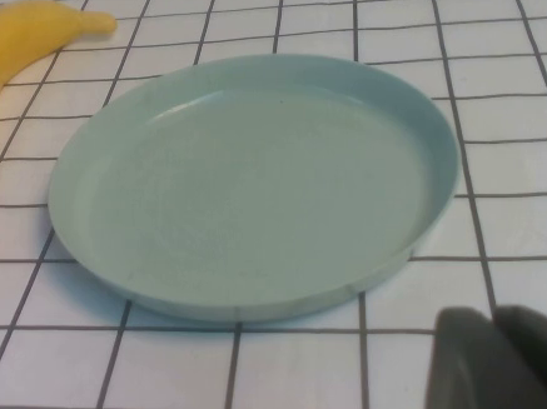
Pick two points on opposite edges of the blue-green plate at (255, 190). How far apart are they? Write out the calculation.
Real size ≈ 18.8 cm
Edges: (52, 225), (457, 151)
Apparent size = √((457 − 52)² + (225 − 151)²) = 412 px
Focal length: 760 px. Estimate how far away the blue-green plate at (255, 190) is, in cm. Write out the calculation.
Depth = focal length × real size ÷ apparent size = 760 × 18.8 ÷ 412 = 34.7 cm
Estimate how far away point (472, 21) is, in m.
0.466
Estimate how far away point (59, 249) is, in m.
0.357
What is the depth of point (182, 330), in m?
0.308
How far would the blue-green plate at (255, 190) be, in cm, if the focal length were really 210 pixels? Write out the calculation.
Depth = focal length × real size ÷ apparent size = 210 × 18.8 ÷ 412 = 9.6 cm
